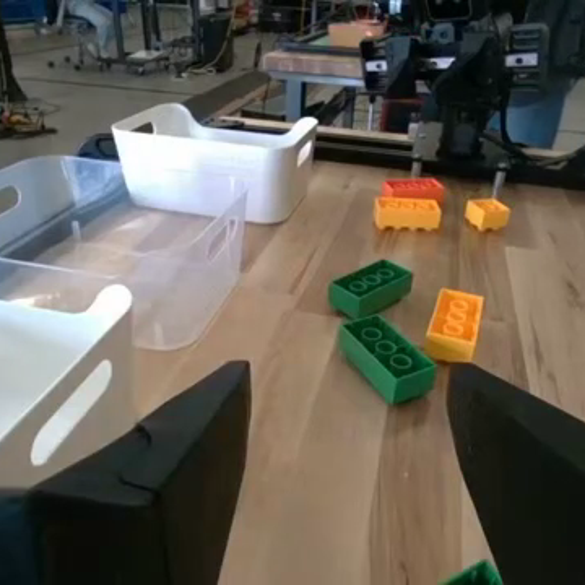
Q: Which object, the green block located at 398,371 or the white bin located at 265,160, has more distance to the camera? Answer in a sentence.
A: The white bin is further.
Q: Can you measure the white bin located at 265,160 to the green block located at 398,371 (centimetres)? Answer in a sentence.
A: It comes to 27.2cm.
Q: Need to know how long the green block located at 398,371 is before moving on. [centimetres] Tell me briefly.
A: Best guess, 6.8cm.
